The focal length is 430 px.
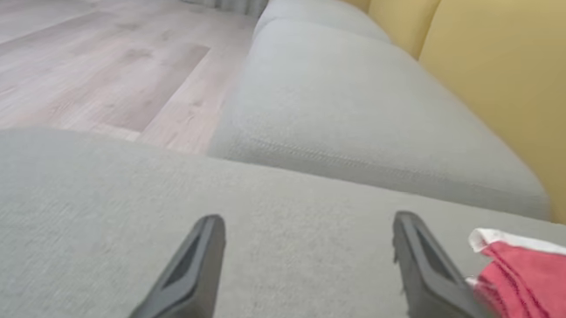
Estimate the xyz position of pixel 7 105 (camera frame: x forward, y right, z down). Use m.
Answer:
(1.275, -0.795, -0.154)

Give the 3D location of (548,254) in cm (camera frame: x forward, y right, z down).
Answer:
(26.9, 17.6, 6.3)

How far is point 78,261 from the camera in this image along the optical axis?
0.276 metres

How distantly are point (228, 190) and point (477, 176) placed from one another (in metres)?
0.434

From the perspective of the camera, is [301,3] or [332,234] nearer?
[332,234]

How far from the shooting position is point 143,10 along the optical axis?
286.4 cm

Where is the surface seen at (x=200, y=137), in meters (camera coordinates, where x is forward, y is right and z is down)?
(1.347, -0.253, -0.065)

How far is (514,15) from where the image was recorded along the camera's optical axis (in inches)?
39.71

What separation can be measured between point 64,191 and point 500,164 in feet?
2.086

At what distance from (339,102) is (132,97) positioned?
1.007 metres

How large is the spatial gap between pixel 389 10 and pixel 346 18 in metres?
0.318

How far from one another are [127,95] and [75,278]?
4.485 ft

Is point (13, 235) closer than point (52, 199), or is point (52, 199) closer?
point (13, 235)

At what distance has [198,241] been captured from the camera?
0.303ft

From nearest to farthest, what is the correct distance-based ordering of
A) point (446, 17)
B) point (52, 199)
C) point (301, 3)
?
point (52, 199) → point (446, 17) → point (301, 3)

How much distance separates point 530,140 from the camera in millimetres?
813

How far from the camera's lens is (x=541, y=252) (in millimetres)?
270

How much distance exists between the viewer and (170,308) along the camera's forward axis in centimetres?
7.5

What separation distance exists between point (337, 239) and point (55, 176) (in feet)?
0.800

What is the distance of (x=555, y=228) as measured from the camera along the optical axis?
1.539ft

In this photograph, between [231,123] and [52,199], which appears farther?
[231,123]

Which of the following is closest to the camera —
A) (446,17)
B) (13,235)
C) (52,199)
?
(13,235)

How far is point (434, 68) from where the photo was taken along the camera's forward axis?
1.424 metres
